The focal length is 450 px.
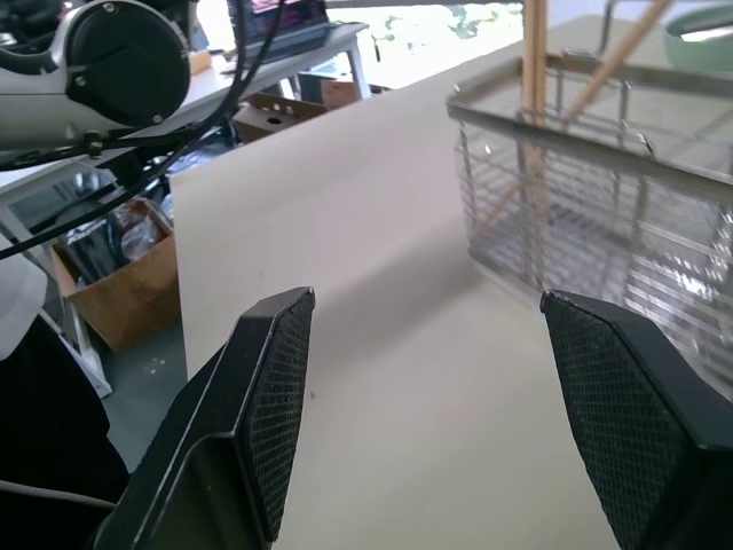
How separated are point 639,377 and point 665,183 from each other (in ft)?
0.49

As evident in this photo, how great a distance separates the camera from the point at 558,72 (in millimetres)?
314

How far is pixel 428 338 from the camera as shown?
322 millimetres

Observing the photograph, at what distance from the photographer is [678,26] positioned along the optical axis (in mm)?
536

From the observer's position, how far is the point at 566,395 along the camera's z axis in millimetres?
90

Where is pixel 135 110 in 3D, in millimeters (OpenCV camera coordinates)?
(-132, -97, 262)

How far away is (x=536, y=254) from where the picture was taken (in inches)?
11.57

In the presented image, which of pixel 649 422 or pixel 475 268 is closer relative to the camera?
pixel 649 422

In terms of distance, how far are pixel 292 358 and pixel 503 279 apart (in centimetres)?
28.5

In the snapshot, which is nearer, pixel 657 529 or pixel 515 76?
pixel 657 529

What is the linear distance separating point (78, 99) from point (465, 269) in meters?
0.29

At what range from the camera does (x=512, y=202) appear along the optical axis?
0.953 ft

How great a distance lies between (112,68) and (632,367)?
28.5cm

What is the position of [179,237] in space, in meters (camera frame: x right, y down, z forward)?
(-0.211, -0.044, 0.526)

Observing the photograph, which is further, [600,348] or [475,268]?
[475,268]

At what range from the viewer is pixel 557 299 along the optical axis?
96 mm

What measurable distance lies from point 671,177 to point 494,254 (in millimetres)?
178

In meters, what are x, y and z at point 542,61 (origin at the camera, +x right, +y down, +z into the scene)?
(0.126, -0.148, 0.309)

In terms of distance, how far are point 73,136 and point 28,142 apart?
0.03 m

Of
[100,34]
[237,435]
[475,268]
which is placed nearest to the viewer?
[237,435]

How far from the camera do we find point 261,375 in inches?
2.61

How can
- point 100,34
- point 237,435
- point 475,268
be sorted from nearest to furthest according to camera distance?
point 237,435
point 100,34
point 475,268

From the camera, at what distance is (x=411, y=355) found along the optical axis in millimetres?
313
